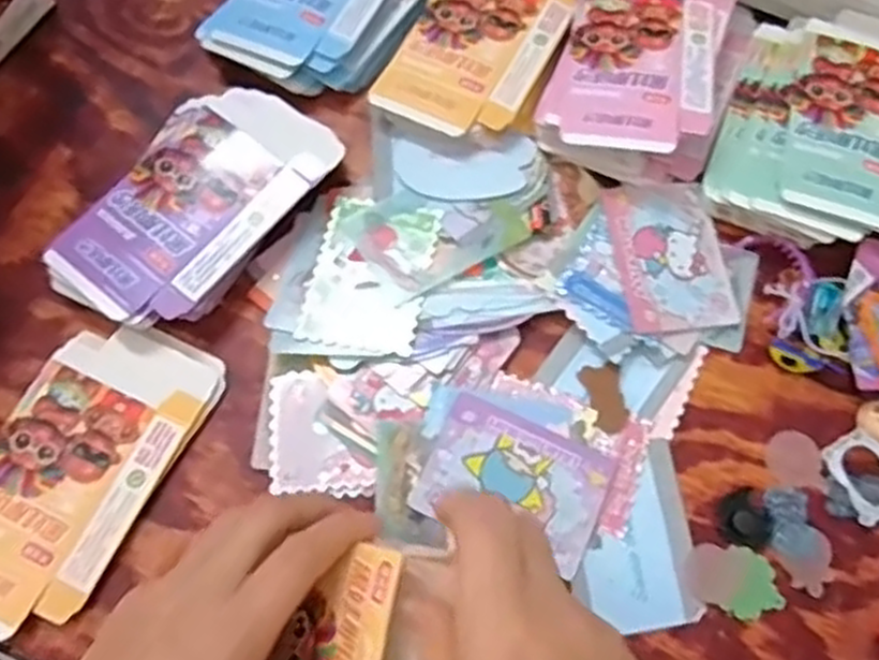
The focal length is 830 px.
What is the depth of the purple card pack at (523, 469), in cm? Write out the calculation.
Edges: (422, 426), (603, 506)
Real size ≈ 9.9 cm
Apparent size = √((603 - 422)² + (506 - 426)²) = 198 px
Distance = focal length × real size / apparent size = 830 × 9.9 / 198 = 41.5 cm
